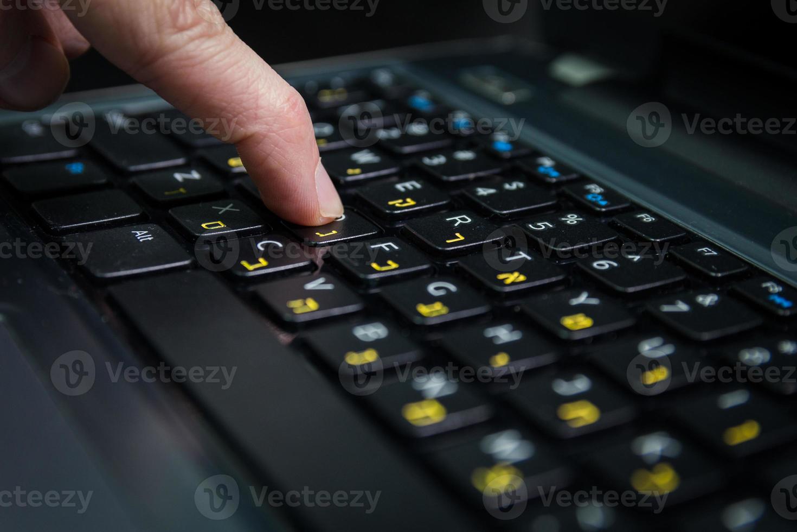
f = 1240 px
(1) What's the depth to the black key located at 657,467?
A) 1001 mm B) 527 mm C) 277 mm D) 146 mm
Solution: D) 146 mm
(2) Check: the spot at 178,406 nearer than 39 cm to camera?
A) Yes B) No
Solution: A) Yes
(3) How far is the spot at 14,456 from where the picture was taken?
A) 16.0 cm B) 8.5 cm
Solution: A) 16.0 cm
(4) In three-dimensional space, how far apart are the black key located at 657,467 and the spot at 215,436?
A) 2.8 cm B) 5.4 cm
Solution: B) 5.4 cm
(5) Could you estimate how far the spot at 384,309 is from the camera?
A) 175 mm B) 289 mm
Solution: A) 175 mm
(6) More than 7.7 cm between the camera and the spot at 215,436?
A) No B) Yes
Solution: B) Yes
